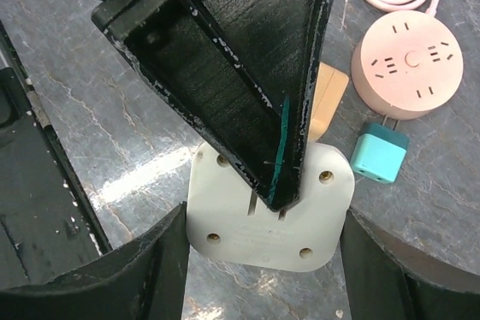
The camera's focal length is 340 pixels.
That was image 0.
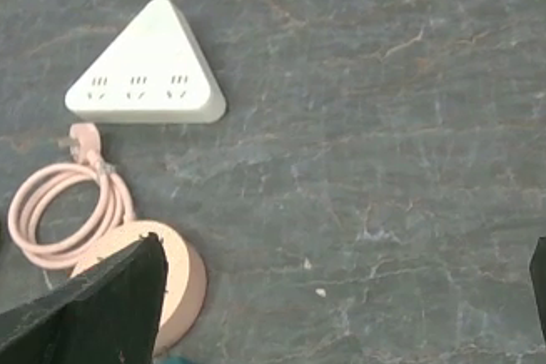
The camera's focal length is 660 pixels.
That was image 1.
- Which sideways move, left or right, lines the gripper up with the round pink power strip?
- Left
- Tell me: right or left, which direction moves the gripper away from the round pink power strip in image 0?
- Left
